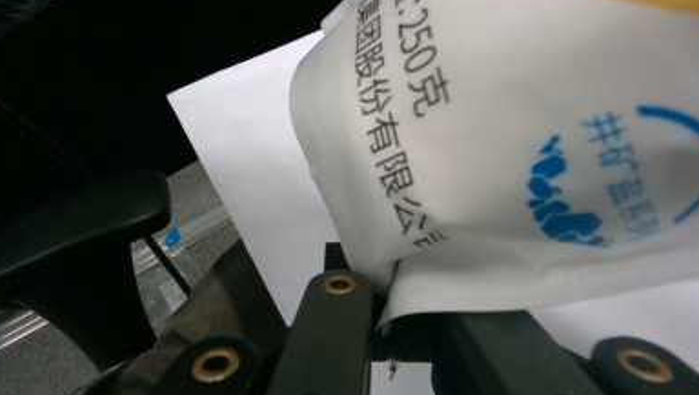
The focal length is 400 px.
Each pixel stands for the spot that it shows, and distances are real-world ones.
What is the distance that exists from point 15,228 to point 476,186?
0.434 meters

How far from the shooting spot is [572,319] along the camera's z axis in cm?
14.8

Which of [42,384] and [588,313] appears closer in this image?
[588,313]

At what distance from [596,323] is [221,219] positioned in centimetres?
118.5

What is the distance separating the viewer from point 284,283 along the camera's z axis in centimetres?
18.8

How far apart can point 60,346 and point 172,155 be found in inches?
25.89

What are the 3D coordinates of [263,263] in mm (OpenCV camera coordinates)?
(-44, 33, 200)

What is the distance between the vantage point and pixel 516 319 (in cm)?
6.6

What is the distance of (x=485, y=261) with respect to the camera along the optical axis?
70 millimetres

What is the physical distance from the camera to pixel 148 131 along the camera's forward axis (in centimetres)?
90.9

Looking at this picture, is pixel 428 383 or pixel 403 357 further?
pixel 428 383

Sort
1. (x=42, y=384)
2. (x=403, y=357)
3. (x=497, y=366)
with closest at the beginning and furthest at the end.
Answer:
(x=497, y=366), (x=403, y=357), (x=42, y=384)

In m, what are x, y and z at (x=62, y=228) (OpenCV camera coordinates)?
(-0.250, 0.027, 0.340)

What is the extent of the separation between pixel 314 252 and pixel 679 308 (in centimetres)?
14.8

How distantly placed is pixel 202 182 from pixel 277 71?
3.574 feet

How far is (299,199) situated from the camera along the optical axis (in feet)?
0.753

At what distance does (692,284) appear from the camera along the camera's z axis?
147 mm

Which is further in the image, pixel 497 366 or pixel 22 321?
pixel 22 321

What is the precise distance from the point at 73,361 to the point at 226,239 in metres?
0.522

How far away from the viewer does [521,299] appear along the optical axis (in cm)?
6.8

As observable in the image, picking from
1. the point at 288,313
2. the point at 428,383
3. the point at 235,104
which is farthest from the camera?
the point at 235,104

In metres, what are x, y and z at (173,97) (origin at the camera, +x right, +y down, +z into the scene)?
(-0.168, -0.096, 0.377)

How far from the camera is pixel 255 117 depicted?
31.2cm
